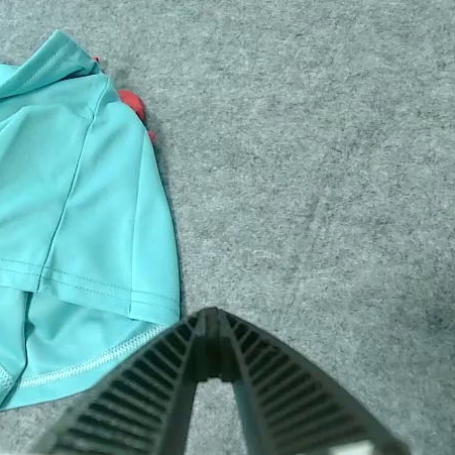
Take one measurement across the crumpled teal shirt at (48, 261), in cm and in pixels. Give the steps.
True size ~ 22.5 cm
Endpoints: (32, 54), (59, 397)
Size in the image = sqrt((59 - 32)**2 + (397 - 54)**2) = 344 px
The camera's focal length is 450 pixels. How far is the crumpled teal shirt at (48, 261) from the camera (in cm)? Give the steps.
Distance = focal length * true size / size in the image = 450 * 22.5 / 344 = 29.4 cm
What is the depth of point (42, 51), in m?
0.305
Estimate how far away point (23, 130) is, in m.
0.301
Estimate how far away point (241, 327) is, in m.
0.124
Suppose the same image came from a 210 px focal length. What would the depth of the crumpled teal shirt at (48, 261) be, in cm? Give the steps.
Distance = focal length * true size / size in the image = 210 * 22.5 / 344 = 13.7 cm
